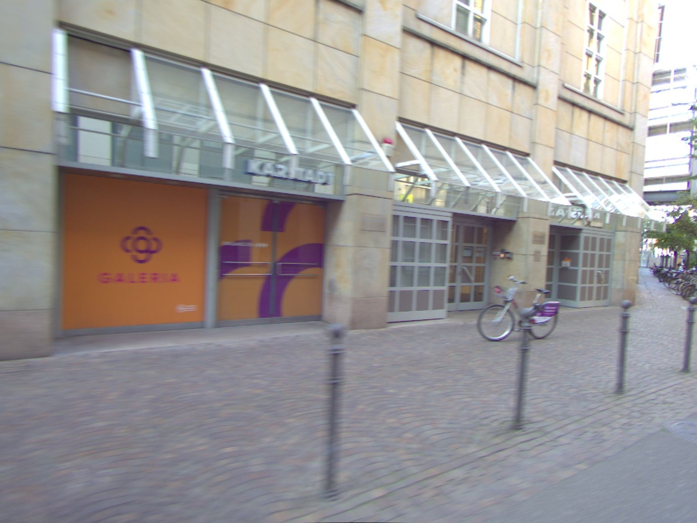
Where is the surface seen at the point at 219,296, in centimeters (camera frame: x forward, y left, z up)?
(751, 224, -59)

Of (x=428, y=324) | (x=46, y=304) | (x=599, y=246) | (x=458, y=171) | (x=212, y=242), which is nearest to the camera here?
(x=46, y=304)

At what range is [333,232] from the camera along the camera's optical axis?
26.7 ft

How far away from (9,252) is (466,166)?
27.0 ft

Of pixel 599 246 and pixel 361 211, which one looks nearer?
pixel 361 211

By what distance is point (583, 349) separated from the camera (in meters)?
6.91

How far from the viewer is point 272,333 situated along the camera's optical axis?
22.6ft

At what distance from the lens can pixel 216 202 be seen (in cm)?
736

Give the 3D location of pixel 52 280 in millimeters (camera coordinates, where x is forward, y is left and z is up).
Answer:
(6090, 4132, -261)

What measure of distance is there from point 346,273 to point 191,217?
2766 millimetres

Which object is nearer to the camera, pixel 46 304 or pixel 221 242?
pixel 46 304

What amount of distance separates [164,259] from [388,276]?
13.8 ft

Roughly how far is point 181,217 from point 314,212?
251cm

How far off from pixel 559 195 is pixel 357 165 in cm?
675

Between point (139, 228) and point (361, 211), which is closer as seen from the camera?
point (139, 228)

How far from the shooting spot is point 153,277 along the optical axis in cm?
688

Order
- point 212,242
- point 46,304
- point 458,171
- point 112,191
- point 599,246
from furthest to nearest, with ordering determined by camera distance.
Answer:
point 599,246
point 458,171
point 212,242
point 112,191
point 46,304

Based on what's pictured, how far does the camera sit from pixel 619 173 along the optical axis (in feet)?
43.7

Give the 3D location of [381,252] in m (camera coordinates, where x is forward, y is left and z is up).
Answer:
(8.08, -0.63, 0.16)

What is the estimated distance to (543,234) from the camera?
11037mm

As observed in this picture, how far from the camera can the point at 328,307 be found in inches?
324

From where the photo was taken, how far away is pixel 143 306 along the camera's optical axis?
6.84 meters

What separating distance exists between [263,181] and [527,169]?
6505mm
